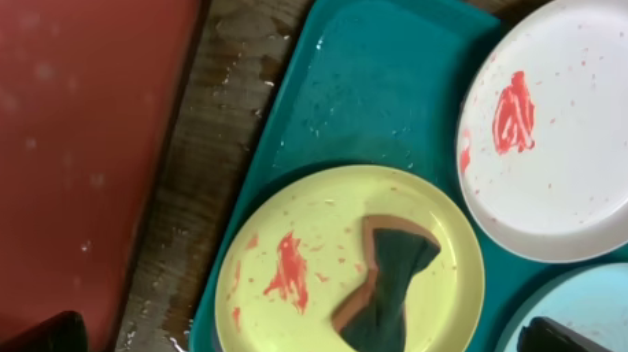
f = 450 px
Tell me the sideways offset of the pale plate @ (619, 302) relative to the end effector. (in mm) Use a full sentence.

Lining my fingers up with the pale plate @ (619, 302) takes a sideways move of 255 mm right.

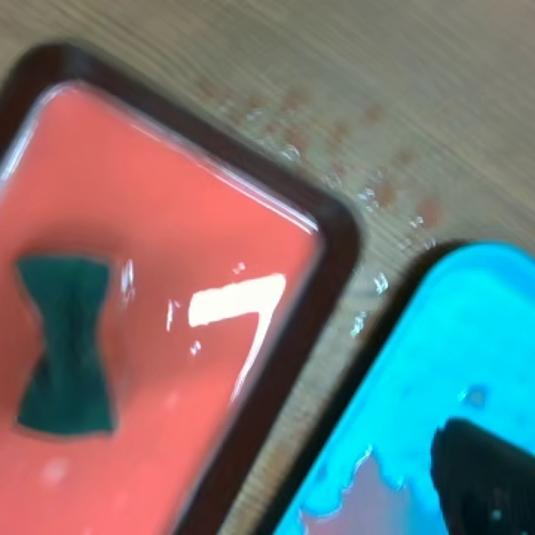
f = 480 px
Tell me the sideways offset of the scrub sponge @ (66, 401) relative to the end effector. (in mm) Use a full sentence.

Lining my fingers up with the scrub sponge @ (66, 401) takes a sideways move of 64 mm left.

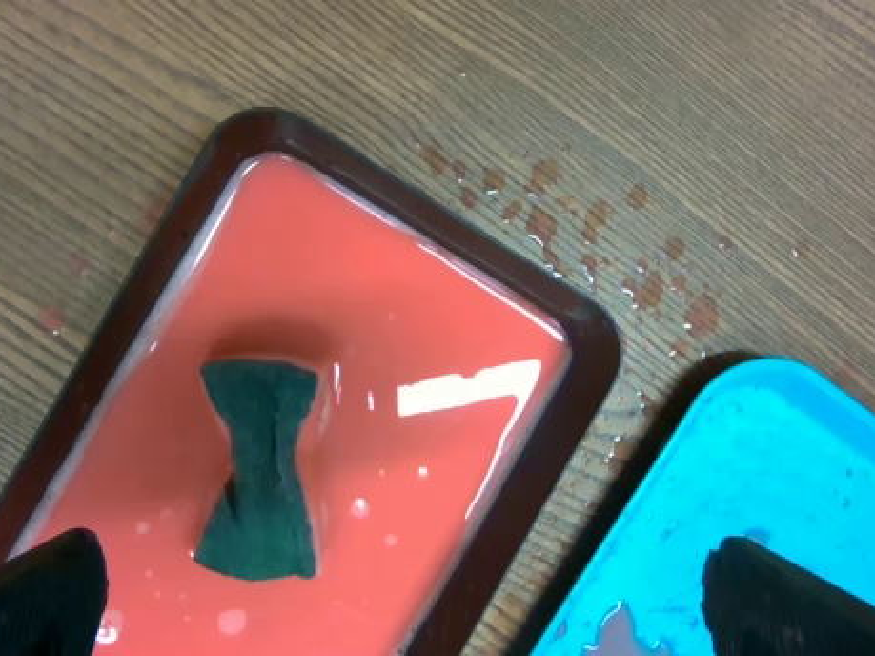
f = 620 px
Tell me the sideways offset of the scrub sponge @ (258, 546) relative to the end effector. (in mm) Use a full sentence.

Lining my fingers up with the scrub sponge @ (258, 546) takes a sideways move of 59 mm left.

